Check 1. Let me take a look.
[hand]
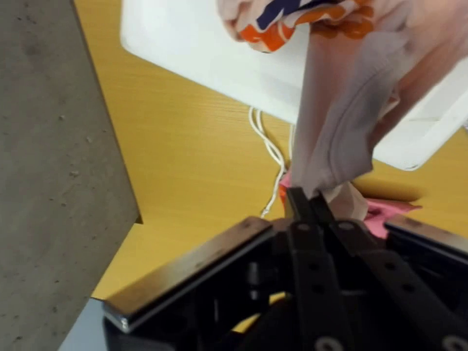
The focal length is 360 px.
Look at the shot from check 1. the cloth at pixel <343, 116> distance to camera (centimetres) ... 15.8
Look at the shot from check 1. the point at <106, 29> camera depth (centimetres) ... 56.1
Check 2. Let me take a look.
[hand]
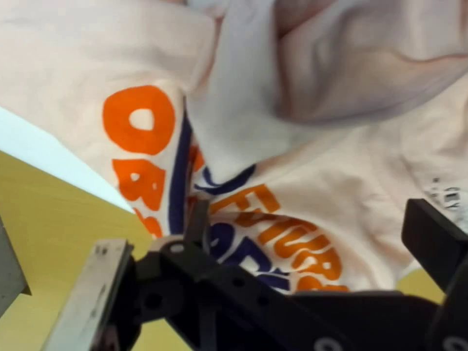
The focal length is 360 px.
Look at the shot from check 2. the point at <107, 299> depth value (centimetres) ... 9.1
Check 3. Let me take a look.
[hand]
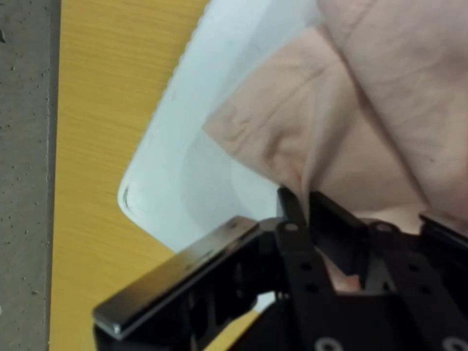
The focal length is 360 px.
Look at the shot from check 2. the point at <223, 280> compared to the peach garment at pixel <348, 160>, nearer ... point at <223, 280>
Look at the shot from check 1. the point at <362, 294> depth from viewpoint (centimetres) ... 9.6
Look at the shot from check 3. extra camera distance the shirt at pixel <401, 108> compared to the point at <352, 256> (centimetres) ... 3.4
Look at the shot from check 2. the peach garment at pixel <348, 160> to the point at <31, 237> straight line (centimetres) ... 57.8
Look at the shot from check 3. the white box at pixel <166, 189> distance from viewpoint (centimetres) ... 18.2
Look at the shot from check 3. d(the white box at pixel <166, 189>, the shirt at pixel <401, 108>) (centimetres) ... 11.4
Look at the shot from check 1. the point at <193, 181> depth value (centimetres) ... 73.3
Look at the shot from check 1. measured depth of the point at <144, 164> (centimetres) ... 73.7
